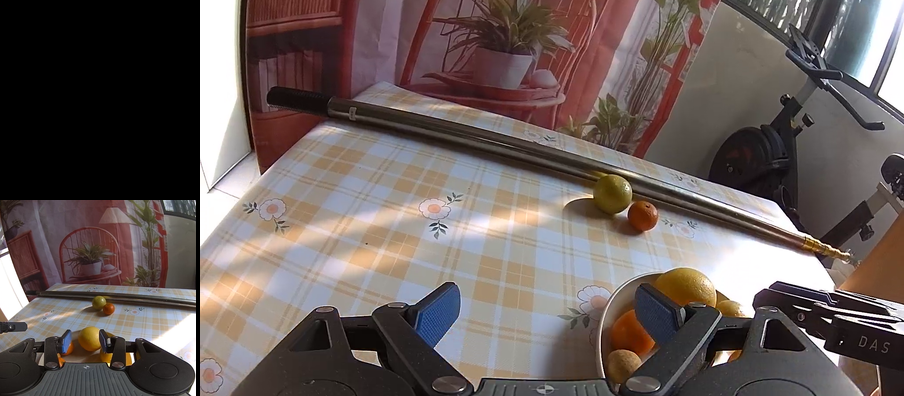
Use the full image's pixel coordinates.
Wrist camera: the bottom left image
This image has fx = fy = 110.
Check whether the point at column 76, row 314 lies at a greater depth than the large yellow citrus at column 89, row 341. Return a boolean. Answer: true
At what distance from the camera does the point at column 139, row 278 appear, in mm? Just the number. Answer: 882
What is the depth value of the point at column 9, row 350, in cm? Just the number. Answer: 5.2
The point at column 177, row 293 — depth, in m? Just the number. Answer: 0.401
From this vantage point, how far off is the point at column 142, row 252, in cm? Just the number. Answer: 77.6
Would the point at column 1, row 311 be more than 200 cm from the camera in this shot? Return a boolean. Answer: false
